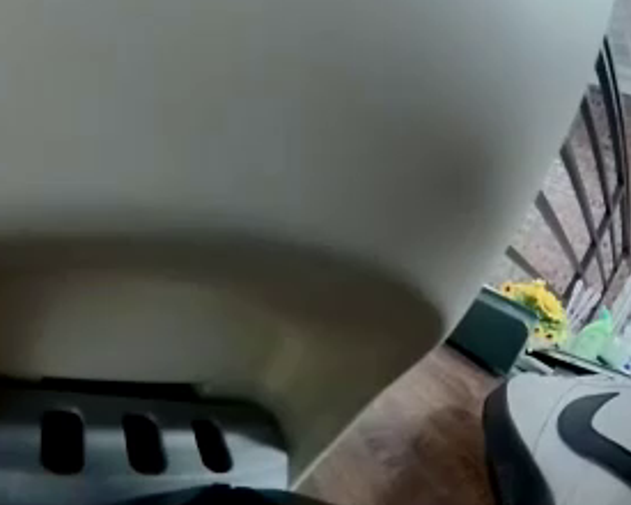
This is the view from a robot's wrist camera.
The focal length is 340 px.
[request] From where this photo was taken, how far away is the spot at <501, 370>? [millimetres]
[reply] That's 620 millimetres.
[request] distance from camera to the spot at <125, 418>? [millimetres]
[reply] Looks like 96 millimetres.
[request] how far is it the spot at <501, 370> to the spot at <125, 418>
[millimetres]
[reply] roughly 689 millimetres
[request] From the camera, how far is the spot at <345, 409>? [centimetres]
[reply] 12.2 centimetres.
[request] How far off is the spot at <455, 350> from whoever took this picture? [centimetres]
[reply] That's 67.1 centimetres.
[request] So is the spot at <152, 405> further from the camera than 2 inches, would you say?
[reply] yes
